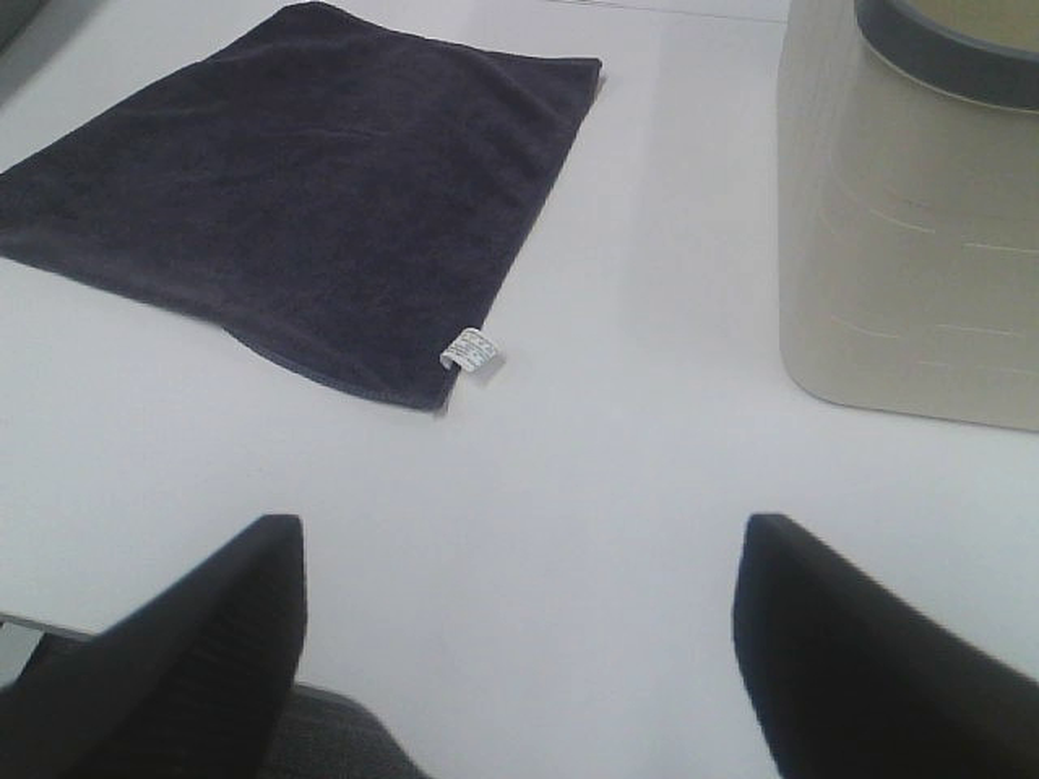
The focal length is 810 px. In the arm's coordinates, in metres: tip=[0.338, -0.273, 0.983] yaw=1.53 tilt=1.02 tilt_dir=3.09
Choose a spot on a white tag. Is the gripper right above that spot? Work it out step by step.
White tag: at (473, 351)
Going straight down, the gripper lands: below the picture
Error right in the picture ≈ -0.016 m
Error up in the picture ≈ 0.229 m
Picture right, in the arm's axes = (cos(yaw), sin(yaw)) = (cos(1.53), sin(1.53)) = (0.041, 0.999)
Picture up, in the arm's axes = (-sin(yaw), cos(yaw)) = (-0.999, 0.041)
Move = error right * picture right + error up * picture up = -0.016 * (0.041, 0.999) + 0.229 * (-0.999, 0.041) = (-0.229, -0.007) m
New position = tip + move = (0.338, -0.273) + (-0.229, -0.007) = (0.109, -0.280) m
Distance to move = sqrt((-0.229)^2 + (-0.007)^2) = 0.229 m
Lined up (within 0.02 m)? 0.229 >= 0.02, so no
